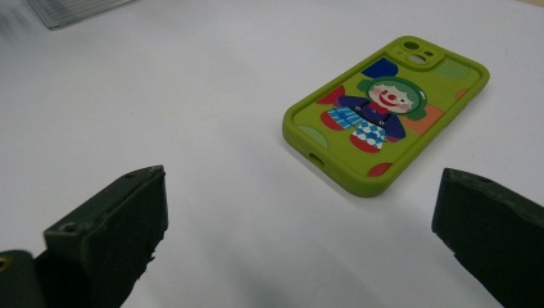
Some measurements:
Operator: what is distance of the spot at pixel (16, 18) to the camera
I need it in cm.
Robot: 29.9 cm
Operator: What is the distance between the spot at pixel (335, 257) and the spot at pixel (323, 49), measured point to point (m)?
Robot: 0.178 m
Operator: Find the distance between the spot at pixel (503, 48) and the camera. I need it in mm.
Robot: 234 mm
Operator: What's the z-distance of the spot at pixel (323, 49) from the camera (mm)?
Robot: 242 mm
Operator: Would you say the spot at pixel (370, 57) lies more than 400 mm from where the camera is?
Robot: no
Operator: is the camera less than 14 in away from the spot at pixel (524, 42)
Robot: yes
